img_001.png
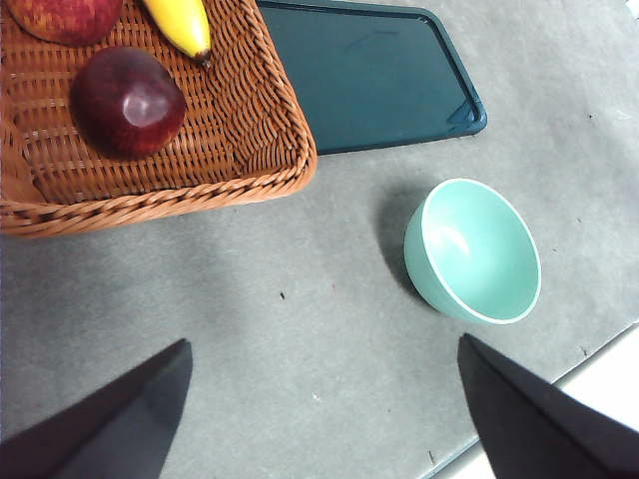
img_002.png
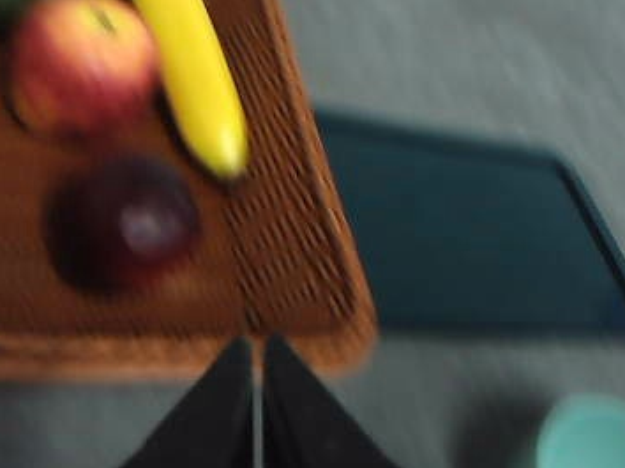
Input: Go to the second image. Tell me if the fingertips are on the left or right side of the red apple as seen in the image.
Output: right
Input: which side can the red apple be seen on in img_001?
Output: left
